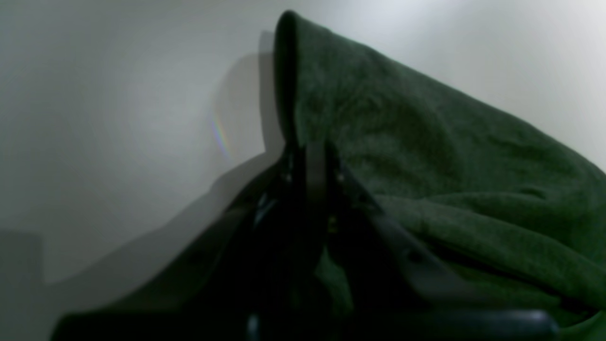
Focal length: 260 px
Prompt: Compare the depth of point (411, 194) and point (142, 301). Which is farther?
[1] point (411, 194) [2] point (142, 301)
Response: 1

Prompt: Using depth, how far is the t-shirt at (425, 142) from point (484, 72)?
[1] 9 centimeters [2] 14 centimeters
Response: 1

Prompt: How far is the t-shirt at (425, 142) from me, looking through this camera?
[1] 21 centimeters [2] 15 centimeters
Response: 2

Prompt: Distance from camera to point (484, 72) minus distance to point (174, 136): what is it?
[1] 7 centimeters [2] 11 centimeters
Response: 1

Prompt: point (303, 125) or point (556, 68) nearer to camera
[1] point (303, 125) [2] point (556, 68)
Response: 1

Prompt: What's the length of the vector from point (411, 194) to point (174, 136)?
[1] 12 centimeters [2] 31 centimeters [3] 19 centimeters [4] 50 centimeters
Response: 1

